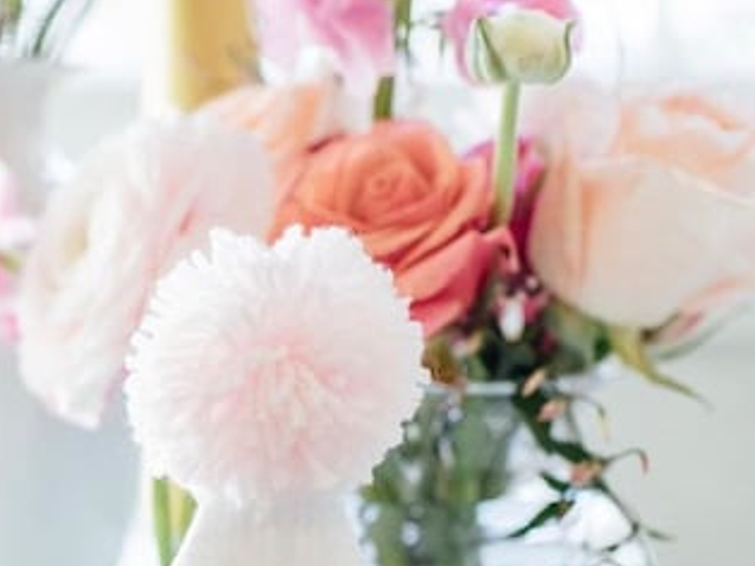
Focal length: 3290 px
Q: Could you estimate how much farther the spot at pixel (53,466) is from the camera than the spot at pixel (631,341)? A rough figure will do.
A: Estimated 6 inches.
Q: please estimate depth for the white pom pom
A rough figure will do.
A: About 31 inches from the camera.
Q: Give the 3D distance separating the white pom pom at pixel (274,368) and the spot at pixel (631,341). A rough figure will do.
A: It's about 8 inches.
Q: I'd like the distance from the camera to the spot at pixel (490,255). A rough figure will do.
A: 37 inches from the camera.
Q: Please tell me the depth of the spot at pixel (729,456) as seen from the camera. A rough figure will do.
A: Looks like 60 inches.
